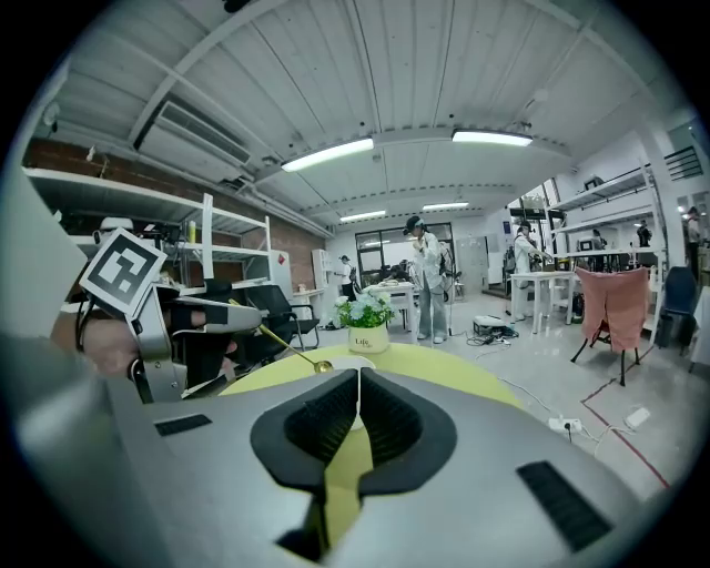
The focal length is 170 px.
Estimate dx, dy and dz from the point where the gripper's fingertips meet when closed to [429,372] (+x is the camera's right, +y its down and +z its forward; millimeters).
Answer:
(188, 170, 280)

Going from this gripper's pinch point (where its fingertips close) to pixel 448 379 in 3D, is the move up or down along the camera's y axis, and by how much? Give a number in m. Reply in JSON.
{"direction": "down", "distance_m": 0.170}

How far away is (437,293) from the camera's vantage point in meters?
2.110

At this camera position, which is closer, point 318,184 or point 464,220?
point 318,184

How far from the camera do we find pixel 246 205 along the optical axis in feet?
9.207

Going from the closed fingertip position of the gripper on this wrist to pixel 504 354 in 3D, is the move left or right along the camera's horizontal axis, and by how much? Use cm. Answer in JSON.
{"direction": "right", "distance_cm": 167.6}

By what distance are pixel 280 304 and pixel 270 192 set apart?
284.0 centimetres

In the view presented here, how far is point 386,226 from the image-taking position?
5.387 m

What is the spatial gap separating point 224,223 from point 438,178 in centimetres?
444.5

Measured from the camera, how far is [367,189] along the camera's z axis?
390.5 centimetres

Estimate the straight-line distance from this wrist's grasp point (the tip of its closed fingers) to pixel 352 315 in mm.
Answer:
343

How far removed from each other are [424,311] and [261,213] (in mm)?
3746

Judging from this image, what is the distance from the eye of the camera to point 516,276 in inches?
82.58

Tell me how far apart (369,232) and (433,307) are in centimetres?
398.1

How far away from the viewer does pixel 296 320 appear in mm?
1881

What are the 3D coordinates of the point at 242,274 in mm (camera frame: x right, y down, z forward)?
(-2038, -190, 2591)

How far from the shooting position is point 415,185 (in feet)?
12.643

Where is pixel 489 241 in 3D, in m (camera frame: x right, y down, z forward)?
(4.573, -1.552, 4.940)

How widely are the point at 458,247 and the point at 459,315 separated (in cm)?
303.6

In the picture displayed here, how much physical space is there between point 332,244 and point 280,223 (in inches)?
85.25

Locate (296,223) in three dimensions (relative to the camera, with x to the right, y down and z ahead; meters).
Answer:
(-1.728, -1.714, 4.339)

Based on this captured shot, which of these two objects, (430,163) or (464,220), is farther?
(464,220)

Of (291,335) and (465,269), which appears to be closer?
(291,335)

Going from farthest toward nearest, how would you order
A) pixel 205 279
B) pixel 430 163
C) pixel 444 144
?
pixel 430 163, pixel 444 144, pixel 205 279

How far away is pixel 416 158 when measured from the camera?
270.7 centimetres

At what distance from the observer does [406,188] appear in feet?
12.964

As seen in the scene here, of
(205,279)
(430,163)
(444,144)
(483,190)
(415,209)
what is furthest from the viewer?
(415,209)
